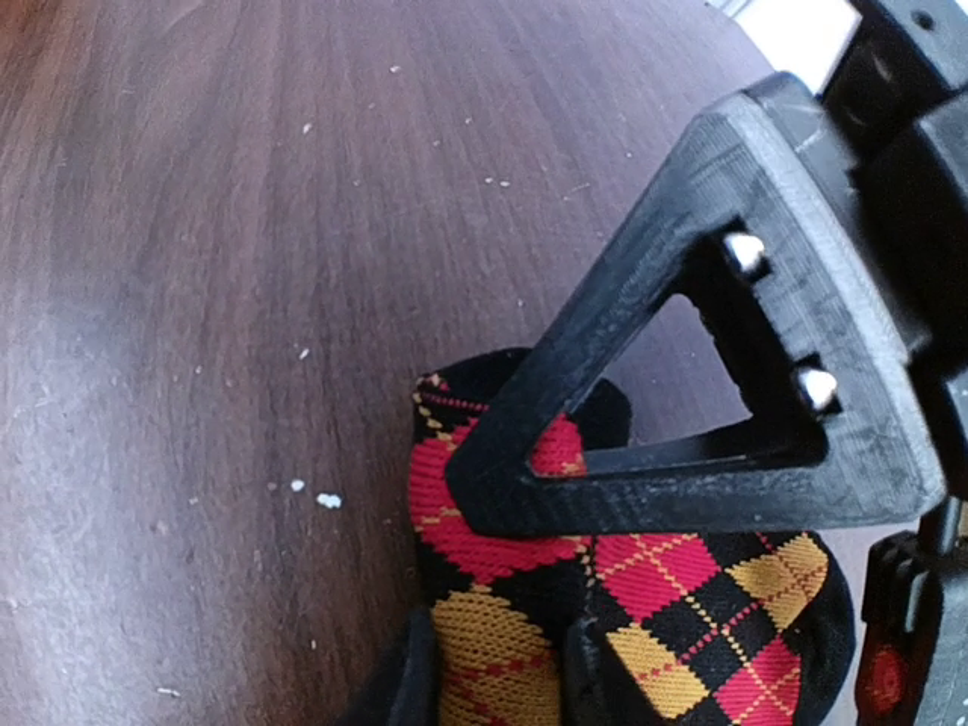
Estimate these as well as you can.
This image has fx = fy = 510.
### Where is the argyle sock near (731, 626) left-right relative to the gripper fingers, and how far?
Right 69 mm.

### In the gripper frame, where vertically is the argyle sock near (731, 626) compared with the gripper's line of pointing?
Down 36 mm.

